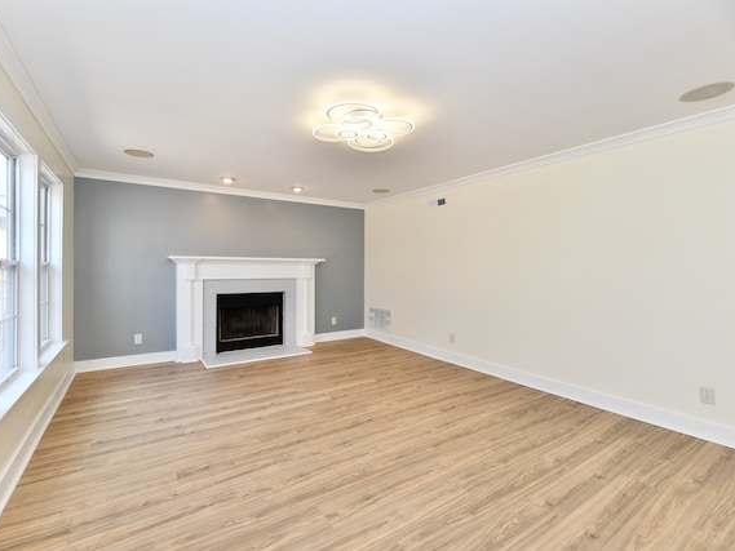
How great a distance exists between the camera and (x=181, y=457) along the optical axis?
232cm

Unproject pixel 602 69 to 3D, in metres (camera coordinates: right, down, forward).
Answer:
(1.34, -1.18, 2.09)

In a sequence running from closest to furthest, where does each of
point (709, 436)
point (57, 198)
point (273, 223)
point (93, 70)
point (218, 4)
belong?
1. point (218, 4)
2. point (93, 70)
3. point (709, 436)
4. point (57, 198)
5. point (273, 223)

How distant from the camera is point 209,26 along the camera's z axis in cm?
166

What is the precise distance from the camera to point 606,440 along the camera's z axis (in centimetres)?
270

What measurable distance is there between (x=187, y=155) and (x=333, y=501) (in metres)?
3.34

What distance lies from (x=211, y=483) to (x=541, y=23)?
2.98 metres

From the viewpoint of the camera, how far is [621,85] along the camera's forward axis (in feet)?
7.47

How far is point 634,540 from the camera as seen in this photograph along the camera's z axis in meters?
1.74

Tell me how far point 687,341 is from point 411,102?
278 cm

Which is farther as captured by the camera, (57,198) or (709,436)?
(57,198)

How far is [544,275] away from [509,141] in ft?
4.68

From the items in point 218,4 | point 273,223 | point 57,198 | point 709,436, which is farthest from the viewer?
point 273,223

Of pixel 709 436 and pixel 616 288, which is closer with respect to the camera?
pixel 709 436

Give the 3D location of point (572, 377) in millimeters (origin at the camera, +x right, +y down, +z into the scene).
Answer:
(1981, 989, 3530)

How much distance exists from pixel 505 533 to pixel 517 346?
2506mm

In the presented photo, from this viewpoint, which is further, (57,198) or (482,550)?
(57,198)

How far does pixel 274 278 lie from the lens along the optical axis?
209 inches

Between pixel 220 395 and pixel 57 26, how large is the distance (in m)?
2.96

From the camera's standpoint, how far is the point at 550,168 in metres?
3.68

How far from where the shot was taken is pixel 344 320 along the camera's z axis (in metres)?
6.14

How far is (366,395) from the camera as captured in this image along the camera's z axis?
3.52 m

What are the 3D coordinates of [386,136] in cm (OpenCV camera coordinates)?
(14, -106, 271)
